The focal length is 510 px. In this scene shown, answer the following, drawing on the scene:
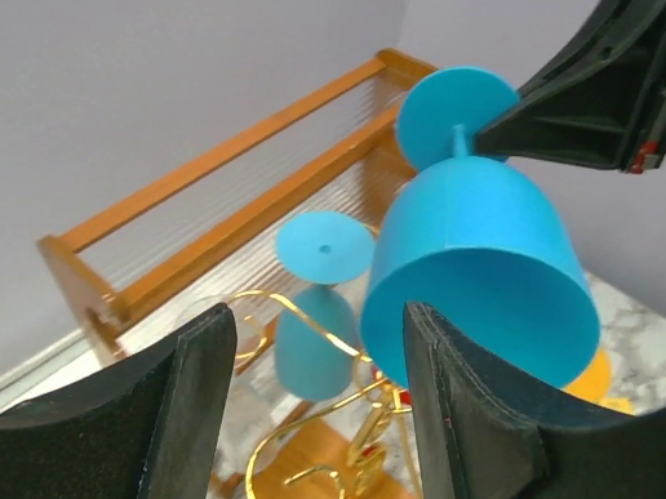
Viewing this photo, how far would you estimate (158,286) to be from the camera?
0.40 meters

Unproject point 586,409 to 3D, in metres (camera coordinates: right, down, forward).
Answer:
(0.036, 0.022, 0.070)

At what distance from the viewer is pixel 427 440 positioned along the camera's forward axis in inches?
4.44

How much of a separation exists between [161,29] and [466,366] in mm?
582

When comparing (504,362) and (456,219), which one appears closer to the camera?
(504,362)

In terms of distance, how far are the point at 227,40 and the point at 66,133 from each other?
227 mm

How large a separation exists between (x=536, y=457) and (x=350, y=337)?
381 mm

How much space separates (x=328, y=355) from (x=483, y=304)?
0.28 m

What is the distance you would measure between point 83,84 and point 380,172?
0.43m

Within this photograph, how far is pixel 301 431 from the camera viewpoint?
60.8 centimetres

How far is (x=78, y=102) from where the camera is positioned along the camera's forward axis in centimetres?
53.6

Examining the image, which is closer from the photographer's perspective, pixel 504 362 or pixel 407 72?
pixel 504 362

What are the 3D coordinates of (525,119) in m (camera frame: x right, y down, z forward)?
(0.108, -0.073, 0.281)

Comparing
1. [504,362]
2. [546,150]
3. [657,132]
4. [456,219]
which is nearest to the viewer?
[504,362]

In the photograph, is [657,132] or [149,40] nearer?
[657,132]

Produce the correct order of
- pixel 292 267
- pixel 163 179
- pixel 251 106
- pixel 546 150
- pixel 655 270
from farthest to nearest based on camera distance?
pixel 655 270
pixel 251 106
pixel 163 179
pixel 292 267
pixel 546 150

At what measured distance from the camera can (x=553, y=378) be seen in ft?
0.57

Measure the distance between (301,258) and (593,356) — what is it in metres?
0.23

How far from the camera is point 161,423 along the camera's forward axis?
8.9cm

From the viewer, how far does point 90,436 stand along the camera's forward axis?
0.06 meters

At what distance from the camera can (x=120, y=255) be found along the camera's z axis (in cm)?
48.1

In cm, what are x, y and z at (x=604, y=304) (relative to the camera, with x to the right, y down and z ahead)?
(43.6, 8.9, 79.7)

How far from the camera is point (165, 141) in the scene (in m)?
0.65
